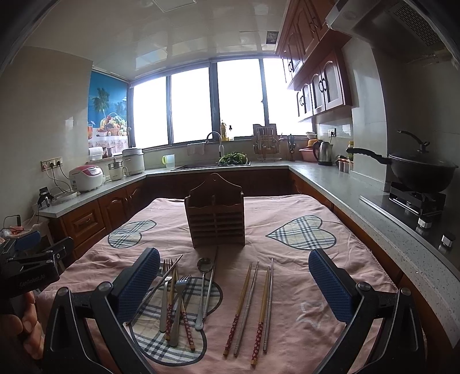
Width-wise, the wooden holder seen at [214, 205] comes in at 15 cm.
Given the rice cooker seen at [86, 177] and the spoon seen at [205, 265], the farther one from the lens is the rice cooker.
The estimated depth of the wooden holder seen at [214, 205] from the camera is 43 cm.
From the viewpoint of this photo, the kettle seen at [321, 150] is 149 cm away.
